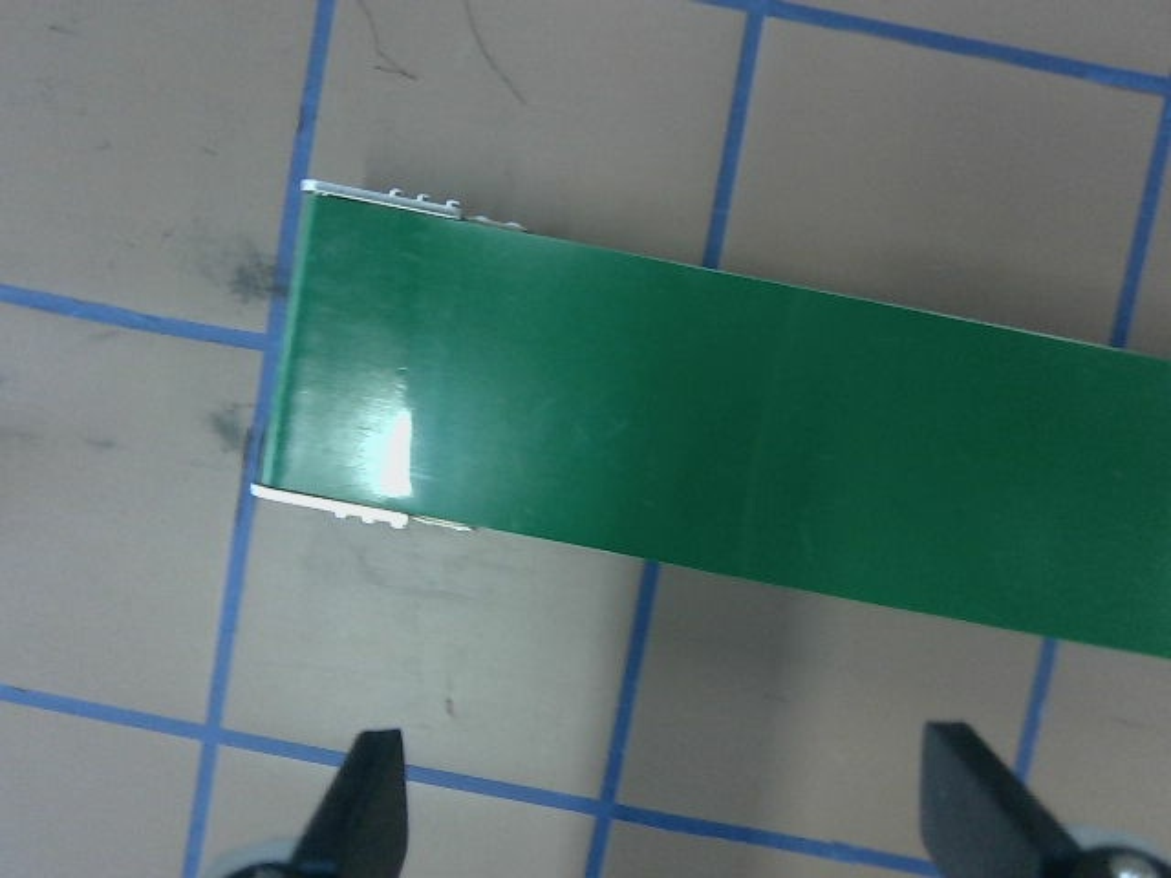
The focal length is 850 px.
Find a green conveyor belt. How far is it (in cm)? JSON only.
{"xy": [485, 375], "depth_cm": 42.5}
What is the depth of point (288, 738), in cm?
50.9
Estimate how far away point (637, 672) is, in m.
0.505
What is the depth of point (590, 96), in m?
0.484
